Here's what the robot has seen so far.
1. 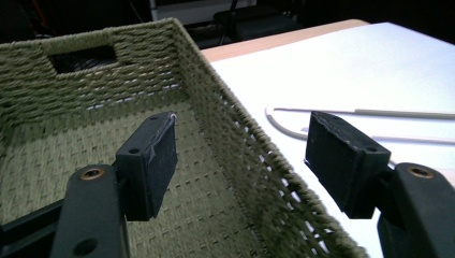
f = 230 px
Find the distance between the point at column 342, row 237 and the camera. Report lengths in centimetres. 11.1 cm
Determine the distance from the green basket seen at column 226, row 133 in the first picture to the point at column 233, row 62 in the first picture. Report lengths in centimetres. 29.0 cm
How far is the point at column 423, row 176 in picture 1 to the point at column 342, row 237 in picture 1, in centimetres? 5.8 cm
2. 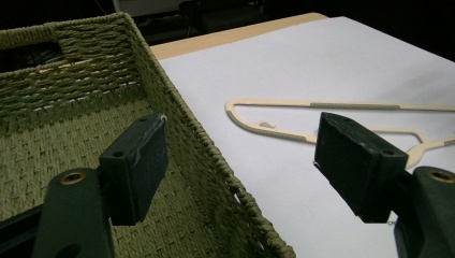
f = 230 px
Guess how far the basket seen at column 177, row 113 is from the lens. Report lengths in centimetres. 20.3 cm
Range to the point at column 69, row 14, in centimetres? 144.8 cm
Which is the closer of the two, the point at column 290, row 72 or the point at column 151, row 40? the point at column 290, row 72
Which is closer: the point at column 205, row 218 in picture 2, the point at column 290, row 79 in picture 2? the point at column 205, row 218 in picture 2
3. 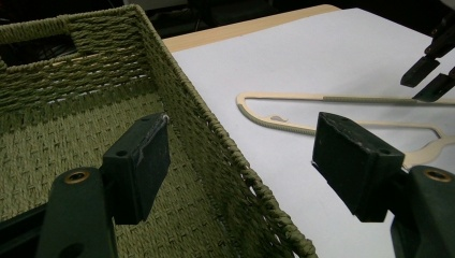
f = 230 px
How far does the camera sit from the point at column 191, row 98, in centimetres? 19.3 cm
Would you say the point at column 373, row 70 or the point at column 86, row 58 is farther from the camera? the point at column 373, row 70
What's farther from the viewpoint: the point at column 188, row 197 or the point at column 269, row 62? the point at column 269, row 62
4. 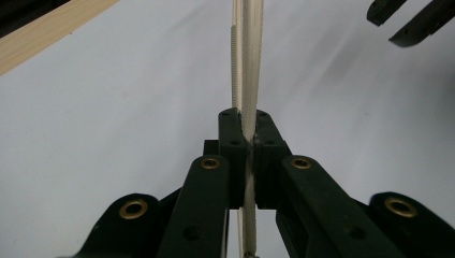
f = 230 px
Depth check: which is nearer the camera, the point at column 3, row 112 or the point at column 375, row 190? the point at column 375, row 190
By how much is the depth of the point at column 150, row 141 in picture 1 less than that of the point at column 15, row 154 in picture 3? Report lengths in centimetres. 19.8 cm
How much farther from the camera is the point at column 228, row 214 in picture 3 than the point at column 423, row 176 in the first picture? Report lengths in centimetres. 13.9 cm
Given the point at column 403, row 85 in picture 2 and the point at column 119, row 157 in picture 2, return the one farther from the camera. the point at column 403, row 85 in picture 2
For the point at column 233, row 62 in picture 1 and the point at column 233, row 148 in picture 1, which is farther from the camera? the point at column 233, row 62 in picture 1
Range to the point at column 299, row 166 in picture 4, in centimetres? 7.6 cm
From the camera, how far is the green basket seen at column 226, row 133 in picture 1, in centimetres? 23.1 cm
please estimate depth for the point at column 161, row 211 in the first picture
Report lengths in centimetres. 24.2 cm
